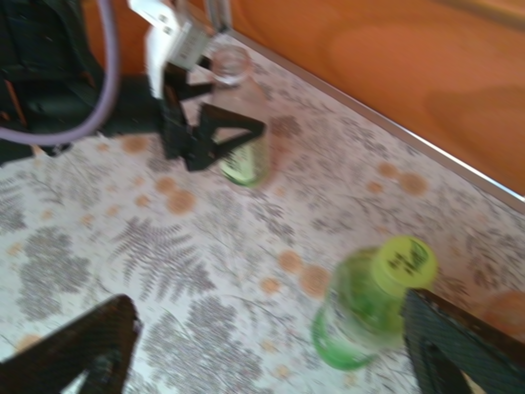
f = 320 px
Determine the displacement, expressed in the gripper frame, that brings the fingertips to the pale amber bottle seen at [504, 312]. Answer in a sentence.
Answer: The end effector reaches the pale amber bottle seen at [504, 312] with its fingertips after moving 15.9 cm to the right, 9.1 cm down and 8.4 cm forward.
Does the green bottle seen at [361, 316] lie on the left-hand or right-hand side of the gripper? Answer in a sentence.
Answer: The green bottle seen at [361, 316] lies to the gripper's right.
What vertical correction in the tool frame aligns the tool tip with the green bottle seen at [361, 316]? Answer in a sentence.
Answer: To line the gripper up with the green bottle seen at [361, 316] in its own frame, it must move 7.5 cm down.
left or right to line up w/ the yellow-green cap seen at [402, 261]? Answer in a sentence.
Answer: Compared with the jaws, the yellow-green cap seen at [402, 261] is off to the right.
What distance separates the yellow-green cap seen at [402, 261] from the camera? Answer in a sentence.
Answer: The range from the camera to the yellow-green cap seen at [402, 261] is 16.3 cm.
